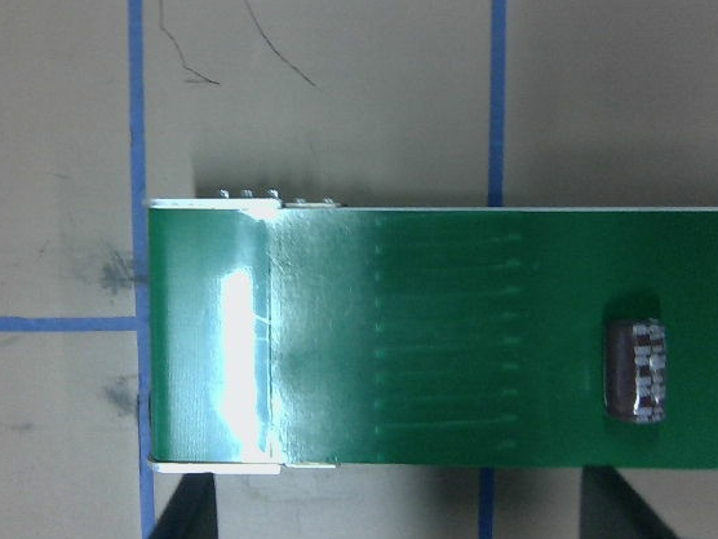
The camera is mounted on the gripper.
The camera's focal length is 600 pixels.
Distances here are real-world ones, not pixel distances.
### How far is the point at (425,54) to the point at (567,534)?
It comes to 34.6 centimetres.

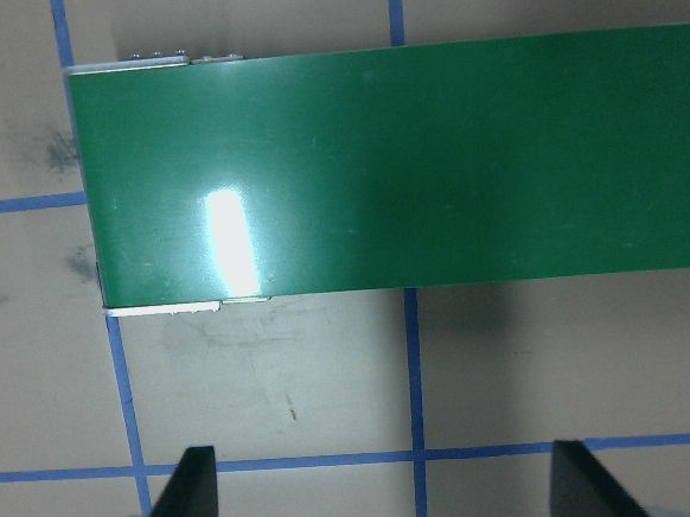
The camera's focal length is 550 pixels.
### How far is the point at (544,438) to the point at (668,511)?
It comes to 12.8 centimetres.

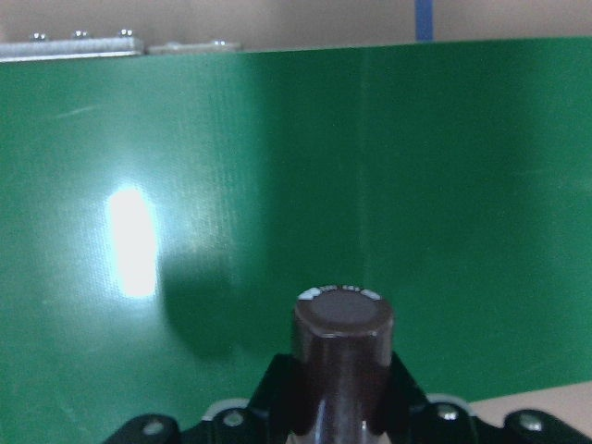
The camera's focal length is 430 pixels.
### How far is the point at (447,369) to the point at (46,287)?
It comes to 16.7 centimetres.

